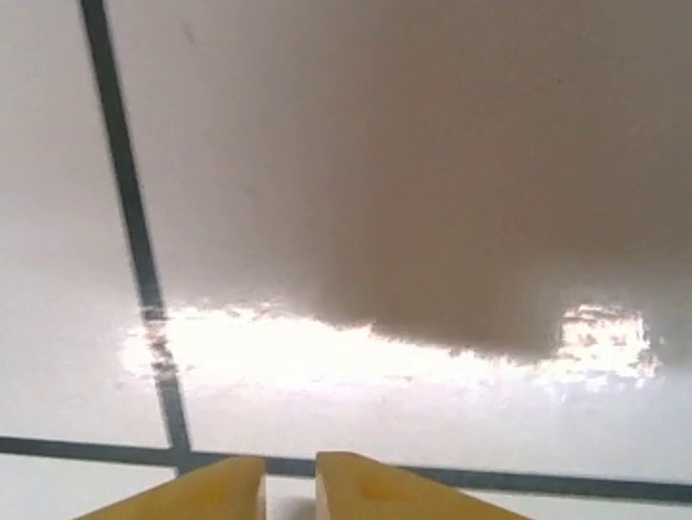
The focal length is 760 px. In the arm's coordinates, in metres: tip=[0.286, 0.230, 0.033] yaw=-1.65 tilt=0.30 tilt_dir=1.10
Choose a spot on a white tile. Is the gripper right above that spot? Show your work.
White tile: at (501, 35)
Where the gripper would land: (332, 386)
Offset right in the image ~ 0.021 m
Offset up in the image ~ 0.053 m
Image right, in the arm's axes = (cos(yaw), sin(yaw)) = (cos(-1.65), sin(-1.65)) = (-0.079, -0.997)
Image up, in the arm's axes = (-sin(yaw), cos(yaw)) = (0.997, -0.079)
Move = offset right * image right + offset up * image up = 0.021 * (-0.079, -0.997) + 0.053 * (0.997, -0.079) = (0.051, -0.025) m
Goal = tip + move = (0.286, 0.230) + (0.051, -0.025) = (0.337, 0.205) m
Length of the move = sqrt(0.051**2 + (-0.025)**2) = 0.057 m
Lined up (within 0.02 m)? 0.057 >= 0.02, so no
